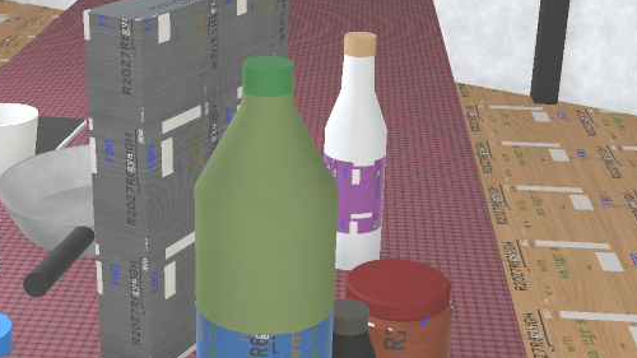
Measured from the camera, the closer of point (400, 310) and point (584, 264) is point (400, 310).
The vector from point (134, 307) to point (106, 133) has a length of 145 mm.
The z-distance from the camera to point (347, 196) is 1050 mm.
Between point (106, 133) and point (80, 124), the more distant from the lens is point (80, 124).
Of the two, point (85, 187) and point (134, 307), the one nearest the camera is point (134, 307).
